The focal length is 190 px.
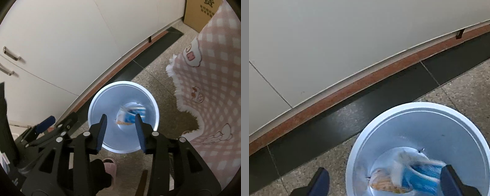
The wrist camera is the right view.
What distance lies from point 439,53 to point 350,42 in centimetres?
39.9

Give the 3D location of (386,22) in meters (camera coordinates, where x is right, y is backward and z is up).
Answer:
(0.036, -0.424, 0.178)

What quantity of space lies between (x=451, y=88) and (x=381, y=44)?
0.985 feet

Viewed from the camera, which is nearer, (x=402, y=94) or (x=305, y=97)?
(x=305, y=97)

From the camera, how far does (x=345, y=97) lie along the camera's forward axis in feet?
1.990

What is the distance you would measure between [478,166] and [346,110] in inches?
16.20

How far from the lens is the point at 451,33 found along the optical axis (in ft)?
2.191

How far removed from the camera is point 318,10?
301 millimetres

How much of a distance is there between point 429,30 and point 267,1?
463mm

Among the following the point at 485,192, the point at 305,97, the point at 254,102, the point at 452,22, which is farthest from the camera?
the point at 452,22

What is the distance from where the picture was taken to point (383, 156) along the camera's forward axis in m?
0.482

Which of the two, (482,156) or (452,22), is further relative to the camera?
(452,22)

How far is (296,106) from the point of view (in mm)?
543

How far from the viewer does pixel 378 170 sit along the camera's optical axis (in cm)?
46.9

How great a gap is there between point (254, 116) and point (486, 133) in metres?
0.699

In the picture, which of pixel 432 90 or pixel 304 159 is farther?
pixel 432 90

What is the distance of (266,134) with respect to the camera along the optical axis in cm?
55.6

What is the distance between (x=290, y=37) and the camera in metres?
0.317

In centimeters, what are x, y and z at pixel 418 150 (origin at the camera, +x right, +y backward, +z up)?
(13.1, -48.8, -14.0)

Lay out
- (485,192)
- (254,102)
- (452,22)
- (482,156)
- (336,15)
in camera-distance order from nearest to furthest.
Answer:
(485,192), (482,156), (336,15), (254,102), (452,22)

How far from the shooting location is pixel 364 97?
606 mm

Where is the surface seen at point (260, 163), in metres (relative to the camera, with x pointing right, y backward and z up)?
(-0.355, -0.520, -0.199)

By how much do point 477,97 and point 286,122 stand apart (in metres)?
0.652
